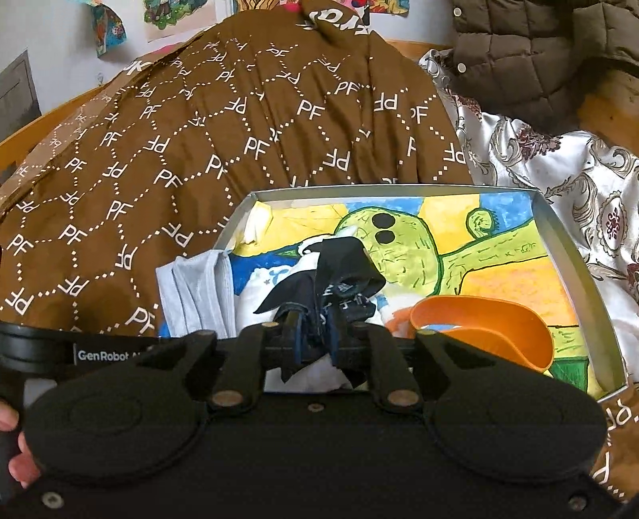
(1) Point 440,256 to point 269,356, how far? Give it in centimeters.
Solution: Best guess: 17.7 cm.
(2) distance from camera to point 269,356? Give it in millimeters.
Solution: Roughly 91 mm from the viewpoint.
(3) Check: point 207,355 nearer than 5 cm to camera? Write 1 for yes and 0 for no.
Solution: 0
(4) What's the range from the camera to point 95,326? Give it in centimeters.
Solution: The depth is 15.9 cm.
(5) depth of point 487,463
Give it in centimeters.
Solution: About 3.4 cm from the camera.
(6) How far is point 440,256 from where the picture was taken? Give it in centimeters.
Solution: 22.5 cm.
